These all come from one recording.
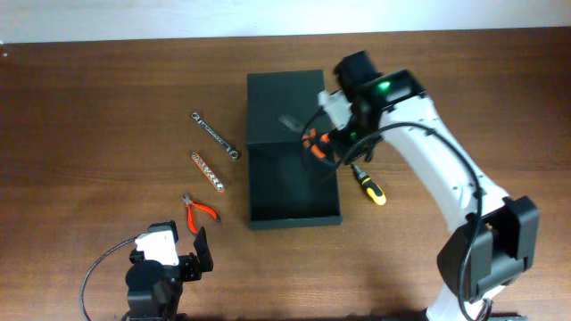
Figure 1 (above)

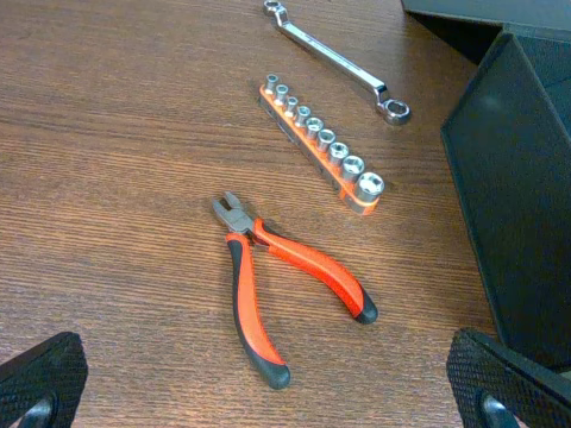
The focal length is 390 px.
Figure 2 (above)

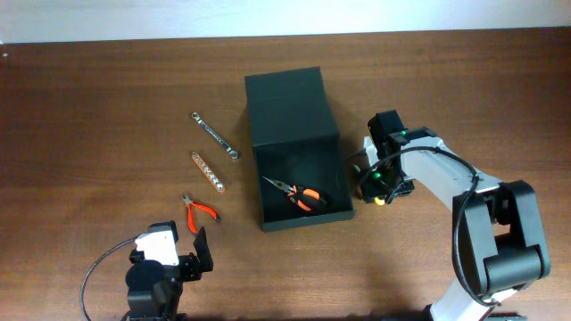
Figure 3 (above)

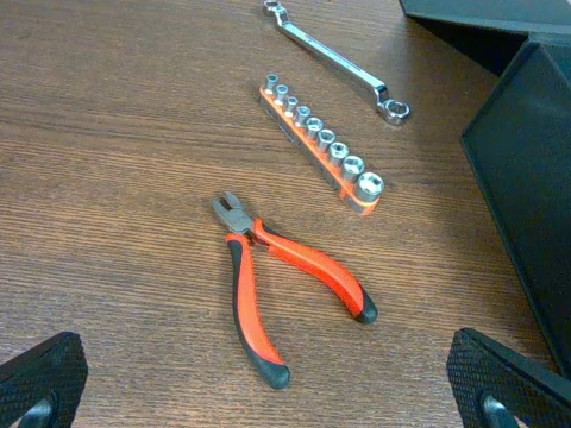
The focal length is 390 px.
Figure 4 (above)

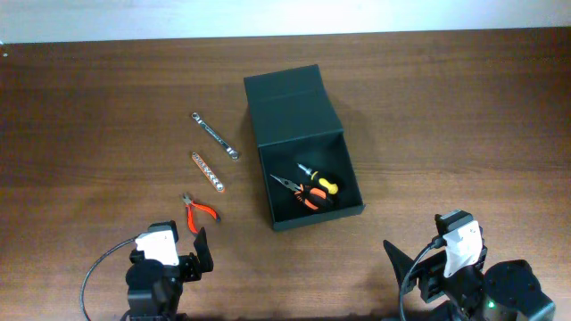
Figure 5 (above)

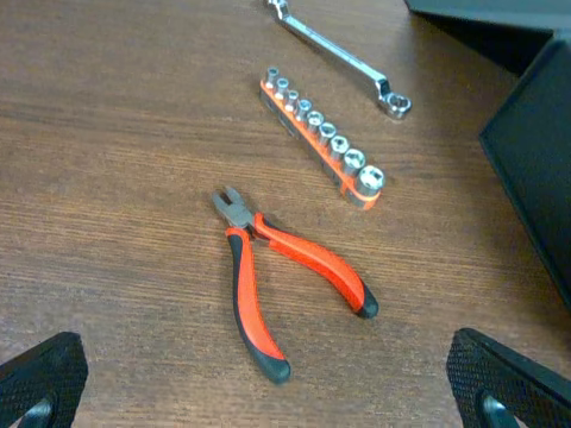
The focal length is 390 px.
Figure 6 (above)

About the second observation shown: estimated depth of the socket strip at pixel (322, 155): 10 in.
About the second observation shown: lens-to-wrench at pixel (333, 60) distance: 12 in.
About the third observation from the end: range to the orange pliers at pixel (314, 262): 8 in.
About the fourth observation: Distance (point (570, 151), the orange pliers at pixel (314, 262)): 6 in.
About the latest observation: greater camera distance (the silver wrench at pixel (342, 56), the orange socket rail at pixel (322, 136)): The silver wrench.
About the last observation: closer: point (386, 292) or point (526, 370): Point (526, 370).
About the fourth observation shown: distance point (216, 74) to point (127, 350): 8 in.
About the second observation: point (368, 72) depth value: 13 in.
